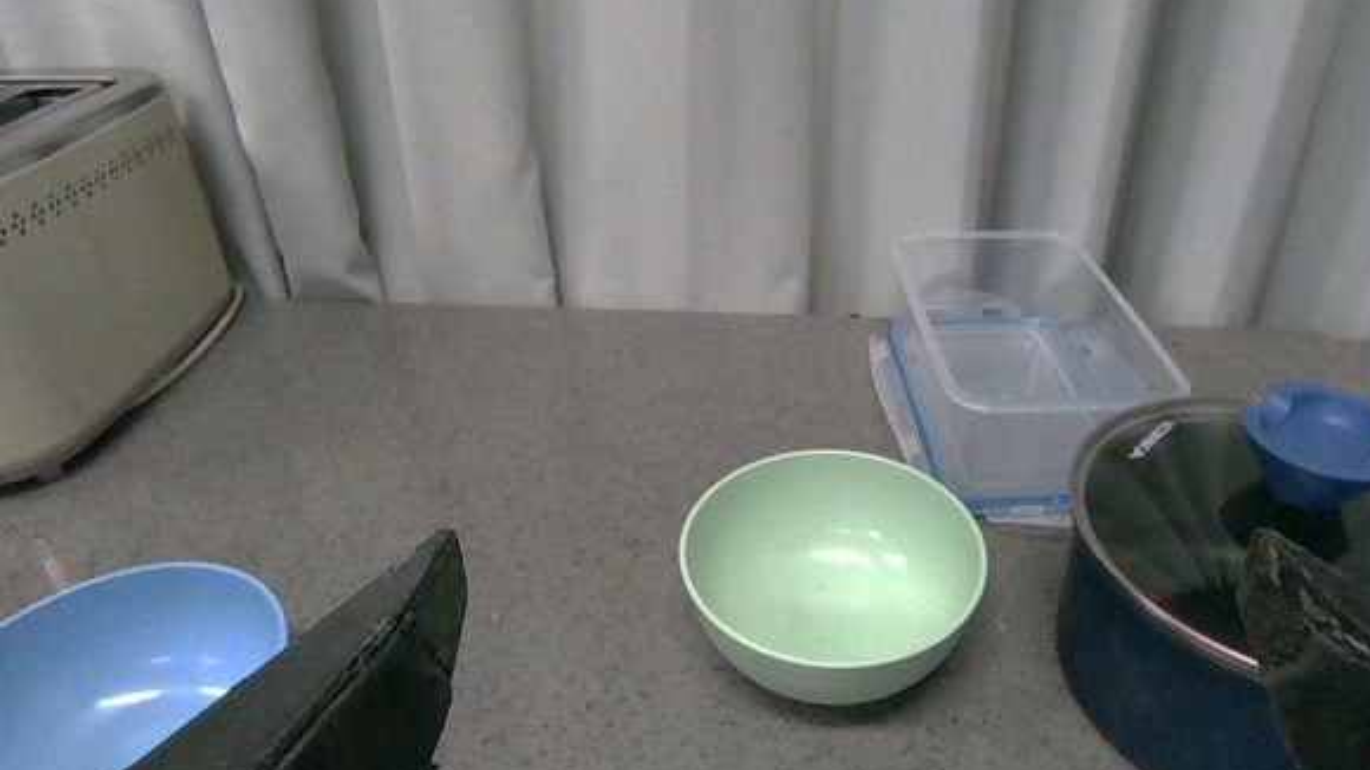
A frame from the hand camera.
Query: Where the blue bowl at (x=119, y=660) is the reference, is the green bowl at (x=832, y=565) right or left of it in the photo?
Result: Right
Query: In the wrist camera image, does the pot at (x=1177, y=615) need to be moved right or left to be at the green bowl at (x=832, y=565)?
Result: Left
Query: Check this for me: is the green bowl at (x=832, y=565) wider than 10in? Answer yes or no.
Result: No
